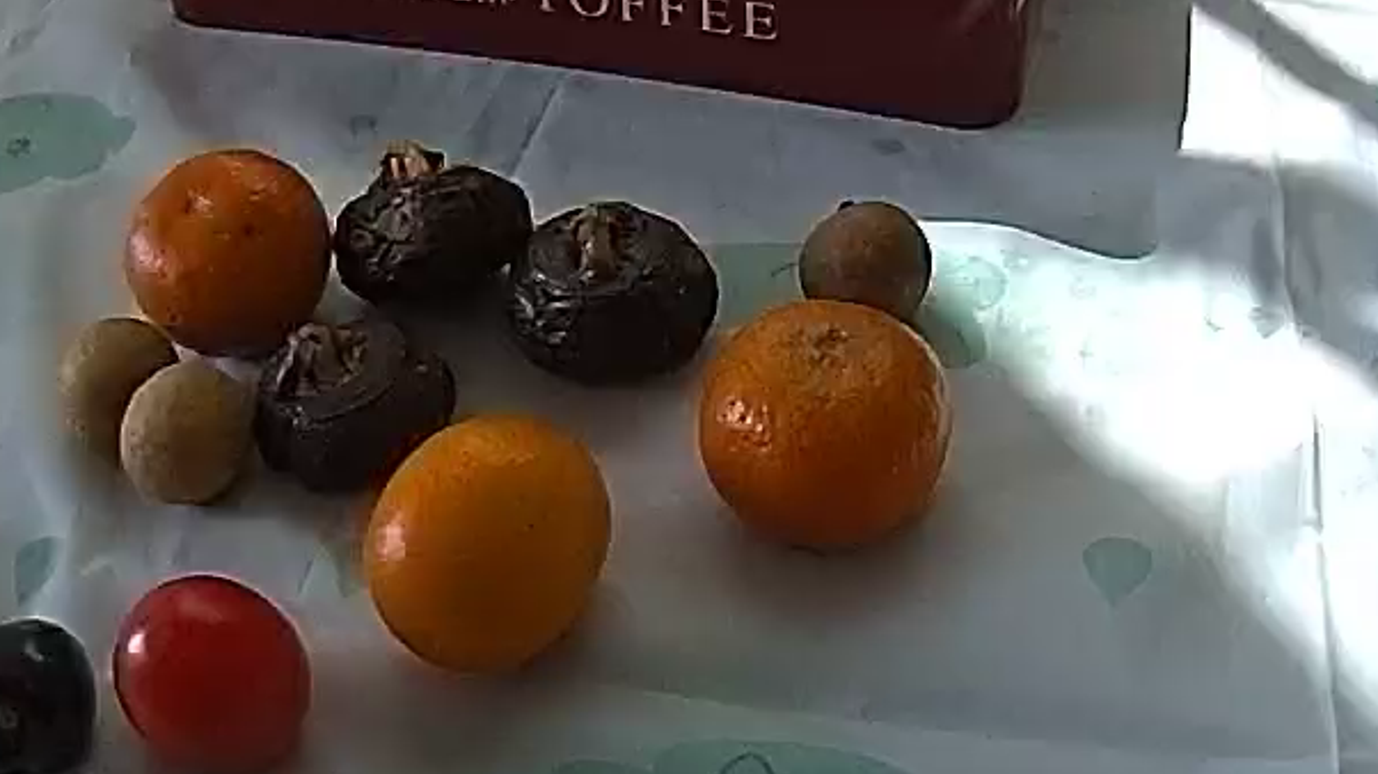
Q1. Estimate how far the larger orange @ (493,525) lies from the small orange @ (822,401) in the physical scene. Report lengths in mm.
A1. 55

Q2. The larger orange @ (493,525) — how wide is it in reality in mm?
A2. 35

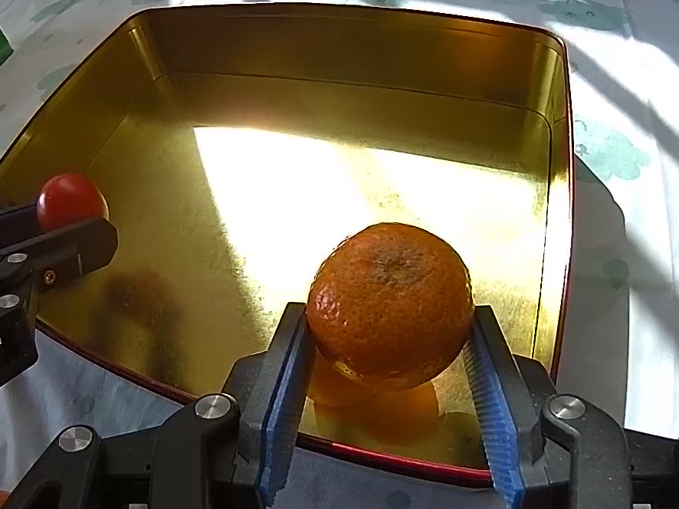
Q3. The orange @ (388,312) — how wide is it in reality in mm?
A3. 38

